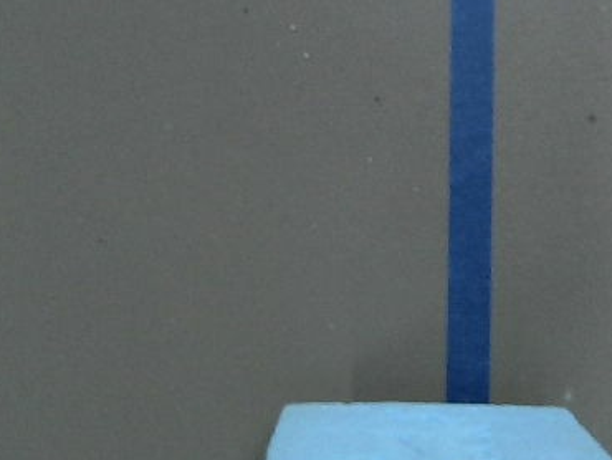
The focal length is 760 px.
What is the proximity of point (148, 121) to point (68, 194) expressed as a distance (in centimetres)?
2.5

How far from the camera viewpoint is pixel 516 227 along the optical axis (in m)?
0.169

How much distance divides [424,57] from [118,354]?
0.318 feet

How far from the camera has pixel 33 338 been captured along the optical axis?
0.179 m

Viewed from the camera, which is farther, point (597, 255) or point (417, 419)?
point (597, 255)

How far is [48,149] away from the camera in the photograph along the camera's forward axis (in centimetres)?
17.8

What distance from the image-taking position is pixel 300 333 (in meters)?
0.174

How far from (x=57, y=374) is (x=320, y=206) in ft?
0.233

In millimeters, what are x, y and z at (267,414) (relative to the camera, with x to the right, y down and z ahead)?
(-9, 42, 175)

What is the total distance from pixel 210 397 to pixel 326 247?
0.141ft

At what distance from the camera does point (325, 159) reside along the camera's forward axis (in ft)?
0.567

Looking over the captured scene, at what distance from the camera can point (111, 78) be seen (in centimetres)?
17.7

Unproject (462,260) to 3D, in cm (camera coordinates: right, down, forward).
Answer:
(3.5, 0.7, 17.1)

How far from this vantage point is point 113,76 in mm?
176

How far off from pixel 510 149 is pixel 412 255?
3.3 centimetres

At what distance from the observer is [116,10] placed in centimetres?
17.6

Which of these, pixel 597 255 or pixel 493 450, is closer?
pixel 493 450

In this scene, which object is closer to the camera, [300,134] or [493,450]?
[493,450]

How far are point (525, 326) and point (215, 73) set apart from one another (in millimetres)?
90

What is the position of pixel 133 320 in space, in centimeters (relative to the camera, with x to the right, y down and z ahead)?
(-3.9, 2.0, 17.7)

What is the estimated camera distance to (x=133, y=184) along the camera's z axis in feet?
0.579
